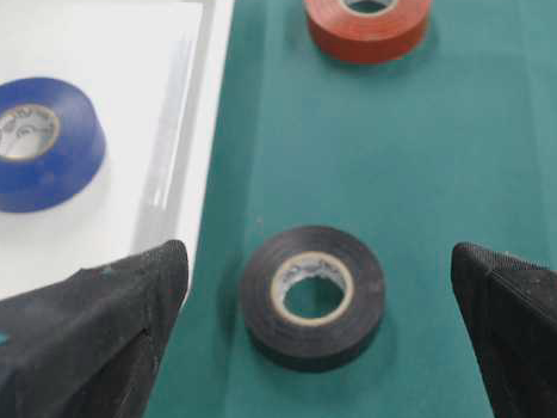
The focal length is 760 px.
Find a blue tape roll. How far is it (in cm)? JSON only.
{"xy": [28, 145], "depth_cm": 40.7}
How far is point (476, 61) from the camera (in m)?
0.44
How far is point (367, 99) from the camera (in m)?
0.43
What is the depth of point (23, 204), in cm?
38.0
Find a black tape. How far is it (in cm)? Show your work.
Location: (311, 250)
Edges: (312, 226), (312, 370)
Apparent size = 370 - 226 = 144 px
Actual size: about 6.8 cm
Distance = focal length * actual size / apparent size = 760 * 6.8 / 144 = 35.9 cm
